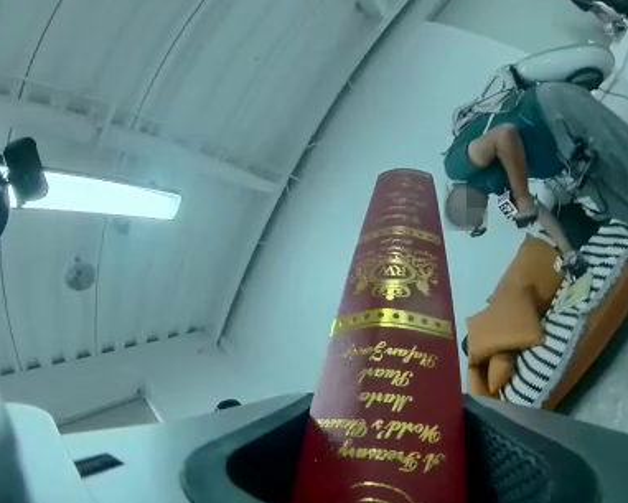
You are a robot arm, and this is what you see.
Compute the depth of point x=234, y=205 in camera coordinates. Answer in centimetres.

Around 243.2 centimetres.

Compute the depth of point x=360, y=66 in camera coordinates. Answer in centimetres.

Around 216.5 centimetres.

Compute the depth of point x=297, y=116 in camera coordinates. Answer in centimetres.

Around 229.1 centimetres.

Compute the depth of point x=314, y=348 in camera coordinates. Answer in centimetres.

Around 233.0 centimetres.

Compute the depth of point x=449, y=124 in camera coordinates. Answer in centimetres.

Around 166.2 centimetres.

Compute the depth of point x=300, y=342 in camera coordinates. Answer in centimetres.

Around 241.9 centimetres.

